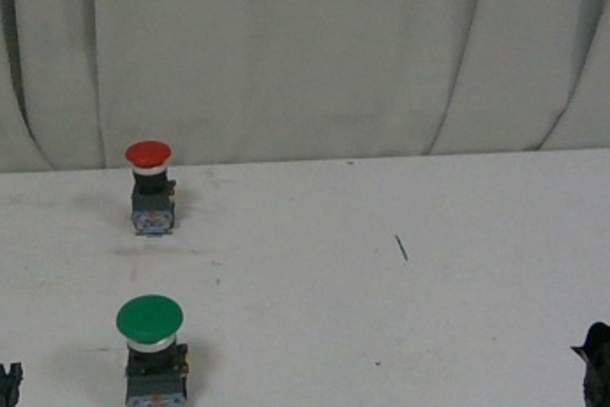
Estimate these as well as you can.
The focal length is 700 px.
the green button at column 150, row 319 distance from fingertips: 0.301 m
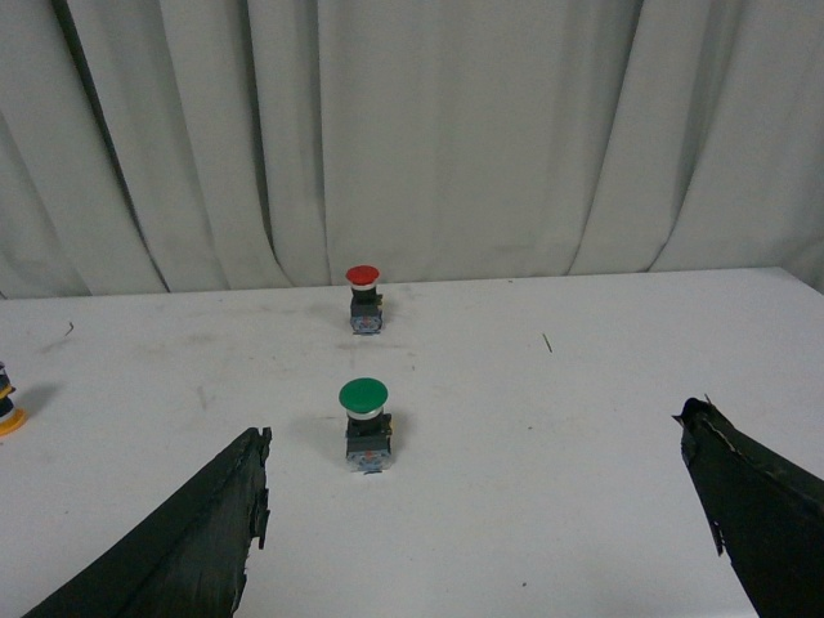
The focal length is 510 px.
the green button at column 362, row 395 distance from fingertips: 0.301 m
